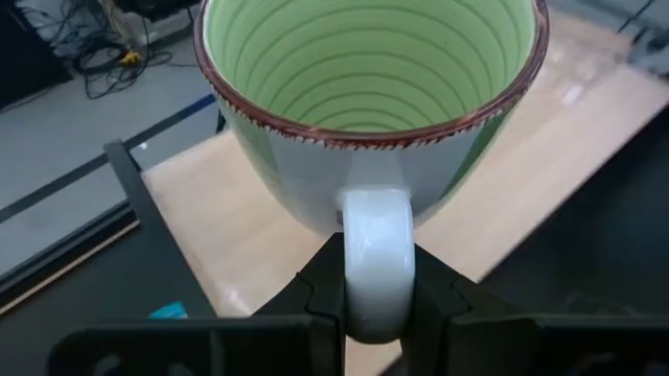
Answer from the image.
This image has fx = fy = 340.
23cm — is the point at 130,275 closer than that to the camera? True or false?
false
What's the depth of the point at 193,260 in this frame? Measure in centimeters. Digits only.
19.8
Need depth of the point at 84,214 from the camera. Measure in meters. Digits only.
1.314
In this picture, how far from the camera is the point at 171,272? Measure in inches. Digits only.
6.2
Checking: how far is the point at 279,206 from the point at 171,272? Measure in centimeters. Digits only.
7.9
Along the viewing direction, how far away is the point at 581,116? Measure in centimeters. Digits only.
27.0
